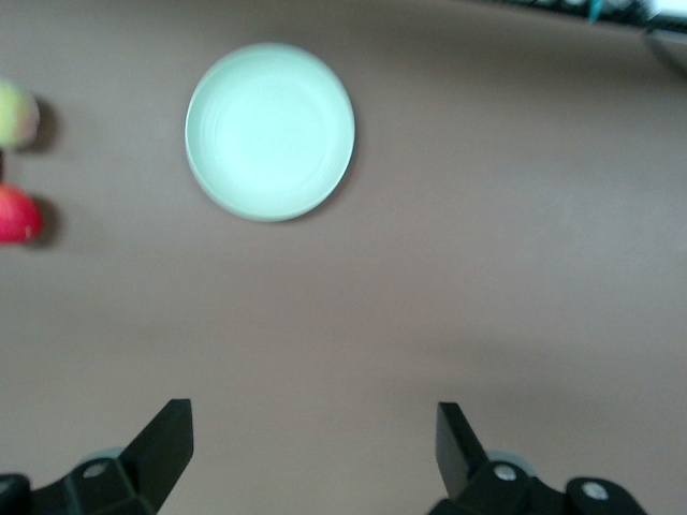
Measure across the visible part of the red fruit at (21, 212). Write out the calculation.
Physical size ≈ 6.9 cm
Opposite edges: (21, 191), (21, 243)
Size in the image = 243 − 191 = 52 px
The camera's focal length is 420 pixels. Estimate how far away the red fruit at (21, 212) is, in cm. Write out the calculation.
Depth = focal length × physical size / size in the image = 420 × 6.9 / 52 = 55.7 cm
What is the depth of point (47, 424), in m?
0.62
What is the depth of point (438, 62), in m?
0.57
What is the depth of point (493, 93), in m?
0.57
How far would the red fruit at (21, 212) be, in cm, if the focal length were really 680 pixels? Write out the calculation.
Depth = focal length × physical size / size in the image = 680 × 6.9 / 52 = 90.2 cm
